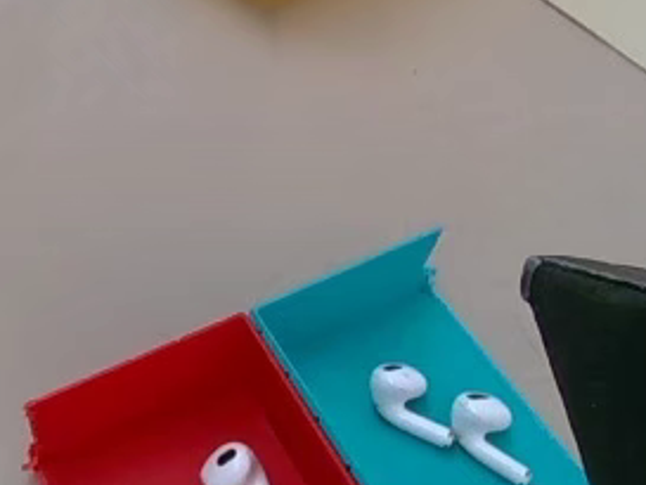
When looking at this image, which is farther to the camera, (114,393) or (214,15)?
(214,15)

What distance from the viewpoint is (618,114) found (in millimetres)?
390

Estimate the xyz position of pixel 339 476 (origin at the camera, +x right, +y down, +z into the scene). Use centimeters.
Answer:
(0.4, 6.2, 25.2)

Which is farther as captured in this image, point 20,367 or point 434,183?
point 434,183

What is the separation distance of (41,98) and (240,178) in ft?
0.297

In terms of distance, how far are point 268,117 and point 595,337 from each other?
0.285 metres

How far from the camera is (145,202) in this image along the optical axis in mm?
337

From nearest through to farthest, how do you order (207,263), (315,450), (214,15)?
(315,450) < (207,263) < (214,15)

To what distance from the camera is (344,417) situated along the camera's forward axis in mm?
289

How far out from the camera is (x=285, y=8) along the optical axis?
0.412m

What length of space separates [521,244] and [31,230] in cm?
17.3

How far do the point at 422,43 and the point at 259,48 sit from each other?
69 millimetres

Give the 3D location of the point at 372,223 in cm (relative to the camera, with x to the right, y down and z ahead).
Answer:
(1.7, -0.7, 34.0)

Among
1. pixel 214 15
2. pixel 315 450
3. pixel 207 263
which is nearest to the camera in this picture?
pixel 315 450

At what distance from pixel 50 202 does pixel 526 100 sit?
194 mm

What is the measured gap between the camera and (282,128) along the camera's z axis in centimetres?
36.6

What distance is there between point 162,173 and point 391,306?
0.099 m

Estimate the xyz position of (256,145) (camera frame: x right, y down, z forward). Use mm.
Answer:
(-26, -37, 359)

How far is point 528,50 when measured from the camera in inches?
16.13

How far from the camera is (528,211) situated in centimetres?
35.1

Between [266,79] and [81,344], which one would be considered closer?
[81,344]

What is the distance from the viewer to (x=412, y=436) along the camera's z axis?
0.943 feet

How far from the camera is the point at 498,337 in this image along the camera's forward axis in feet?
1.033
